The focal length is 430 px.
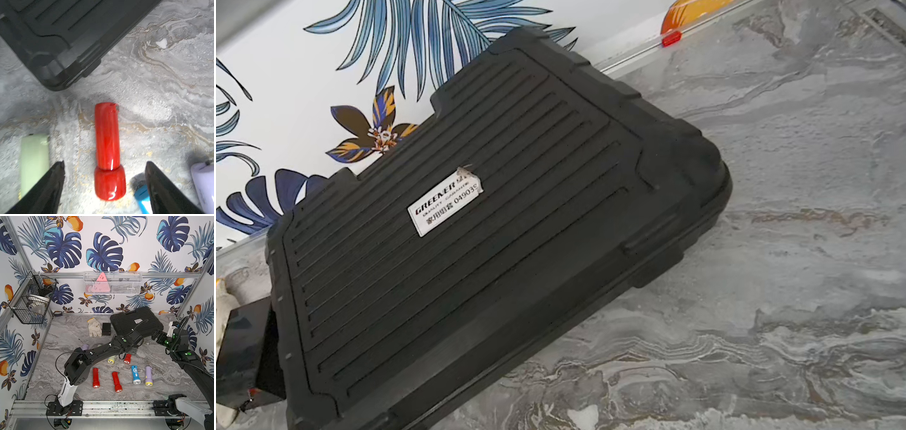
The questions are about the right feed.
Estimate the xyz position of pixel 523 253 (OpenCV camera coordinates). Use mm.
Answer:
(-28, 26, 307)

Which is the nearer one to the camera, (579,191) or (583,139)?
(579,191)

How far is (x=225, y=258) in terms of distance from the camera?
550mm

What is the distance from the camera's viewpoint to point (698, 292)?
34.5 centimetres

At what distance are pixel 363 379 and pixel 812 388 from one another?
0.287m

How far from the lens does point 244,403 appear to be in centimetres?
35.9

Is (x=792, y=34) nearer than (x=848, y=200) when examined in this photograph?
No

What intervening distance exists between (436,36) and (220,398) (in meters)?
0.421

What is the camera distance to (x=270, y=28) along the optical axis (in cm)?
39.6

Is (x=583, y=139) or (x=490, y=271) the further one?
(x=583, y=139)

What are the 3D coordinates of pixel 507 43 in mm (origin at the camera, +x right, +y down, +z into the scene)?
(-58, -161, 450)

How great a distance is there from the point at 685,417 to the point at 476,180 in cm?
22.0

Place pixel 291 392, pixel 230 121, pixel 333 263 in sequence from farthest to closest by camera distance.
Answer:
pixel 230 121
pixel 333 263
pixel 291 392

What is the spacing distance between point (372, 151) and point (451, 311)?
1.088 ft

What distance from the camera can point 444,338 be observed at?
28.4 cm

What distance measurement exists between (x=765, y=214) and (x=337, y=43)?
16.64 inches

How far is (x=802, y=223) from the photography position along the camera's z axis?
358mm

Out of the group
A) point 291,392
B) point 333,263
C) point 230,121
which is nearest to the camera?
point 291,392

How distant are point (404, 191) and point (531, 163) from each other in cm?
12.2

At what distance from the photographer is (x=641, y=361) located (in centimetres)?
32.5

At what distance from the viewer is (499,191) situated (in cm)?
34.5

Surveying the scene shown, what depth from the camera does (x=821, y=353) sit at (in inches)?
12.11

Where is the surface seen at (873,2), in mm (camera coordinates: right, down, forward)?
(246, -161, 466)
